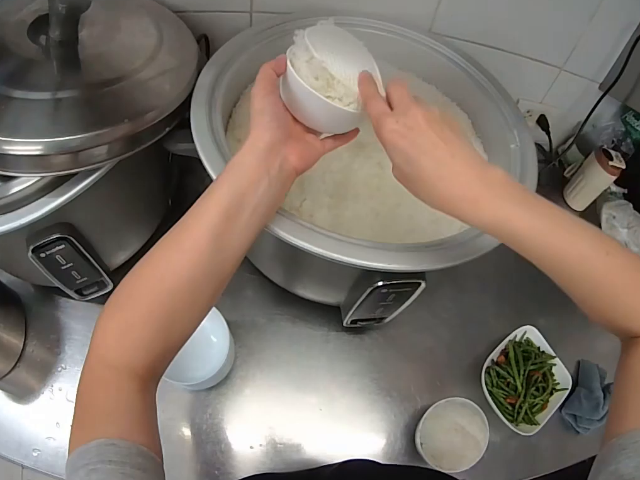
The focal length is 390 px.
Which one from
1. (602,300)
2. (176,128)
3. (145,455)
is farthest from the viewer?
(176,128)

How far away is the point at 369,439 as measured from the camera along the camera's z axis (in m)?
0.483

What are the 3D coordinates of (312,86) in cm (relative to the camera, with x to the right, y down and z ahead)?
(-0.7, -13.6, 32.5)

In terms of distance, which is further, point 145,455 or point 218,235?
point 218,235

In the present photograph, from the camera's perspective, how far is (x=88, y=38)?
1.197 ft

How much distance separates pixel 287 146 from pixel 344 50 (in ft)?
0.384

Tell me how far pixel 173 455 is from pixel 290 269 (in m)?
0.320

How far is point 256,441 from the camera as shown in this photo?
0.472 m

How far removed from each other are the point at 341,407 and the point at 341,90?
1.359 feet

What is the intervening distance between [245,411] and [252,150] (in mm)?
370

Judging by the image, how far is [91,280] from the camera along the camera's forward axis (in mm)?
443

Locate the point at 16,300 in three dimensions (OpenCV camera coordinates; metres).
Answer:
(-0.481, 0.102, 0.469)

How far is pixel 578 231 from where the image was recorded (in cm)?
23.6

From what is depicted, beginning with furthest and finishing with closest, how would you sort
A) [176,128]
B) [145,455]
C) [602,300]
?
1. [176,128]
2. [602,300]
3. [145,455]

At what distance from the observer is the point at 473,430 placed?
0.437 m

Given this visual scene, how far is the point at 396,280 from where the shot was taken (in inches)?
15.36

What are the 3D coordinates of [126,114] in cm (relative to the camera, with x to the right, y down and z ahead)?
(-22.3, -14.1, 38.7)

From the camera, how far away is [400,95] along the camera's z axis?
299 mm

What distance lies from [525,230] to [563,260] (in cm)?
3.7

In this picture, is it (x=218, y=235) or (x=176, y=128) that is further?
(x=176, y=128)

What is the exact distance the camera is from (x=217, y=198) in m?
0.285

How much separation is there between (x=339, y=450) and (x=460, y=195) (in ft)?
1.272

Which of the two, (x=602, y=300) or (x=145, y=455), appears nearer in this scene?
(x=145, y=455)
